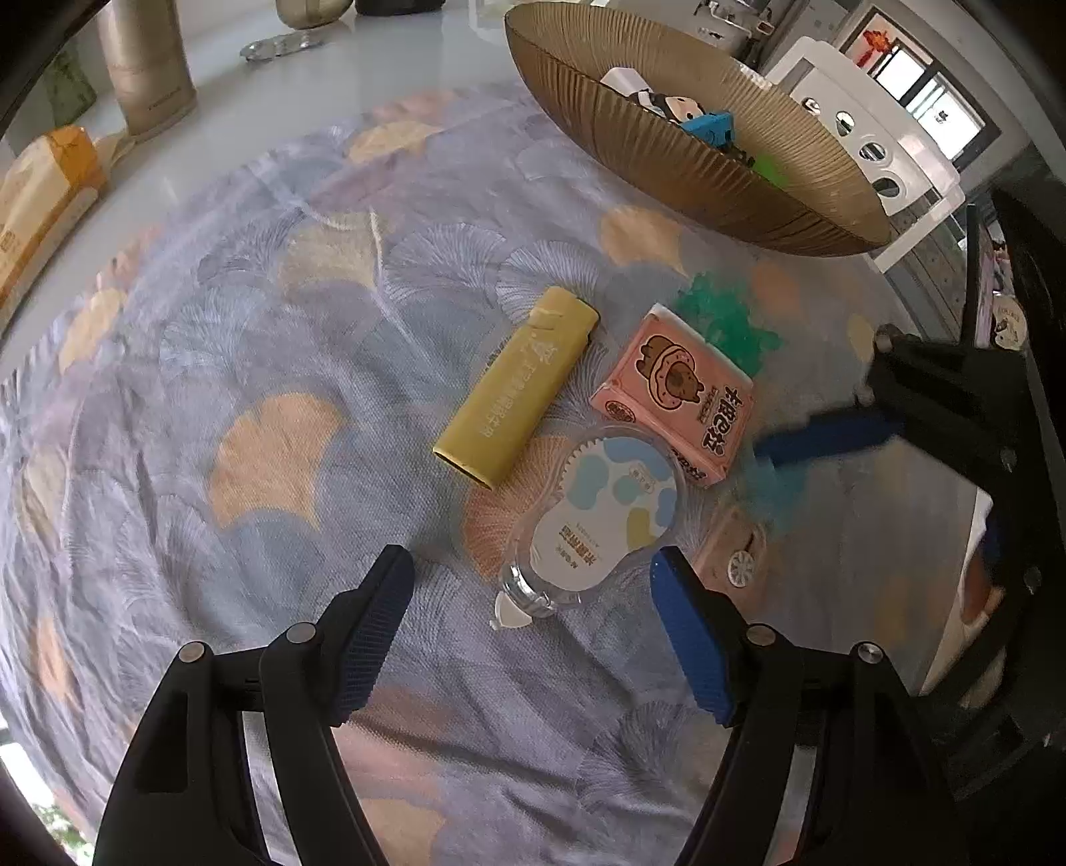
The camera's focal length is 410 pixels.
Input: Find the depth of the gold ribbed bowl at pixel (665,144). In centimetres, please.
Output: Roughly 11.7 cm from the viewpoint.
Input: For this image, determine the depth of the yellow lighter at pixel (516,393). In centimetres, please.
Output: Somewhere near 13.2 cm.
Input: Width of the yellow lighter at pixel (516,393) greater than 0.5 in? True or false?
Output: True
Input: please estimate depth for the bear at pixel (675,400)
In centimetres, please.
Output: Roughly 13.5 cm from the viewpoint.
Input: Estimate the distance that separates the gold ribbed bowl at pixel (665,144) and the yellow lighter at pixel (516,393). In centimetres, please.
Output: My estimate is 11.1 cm.
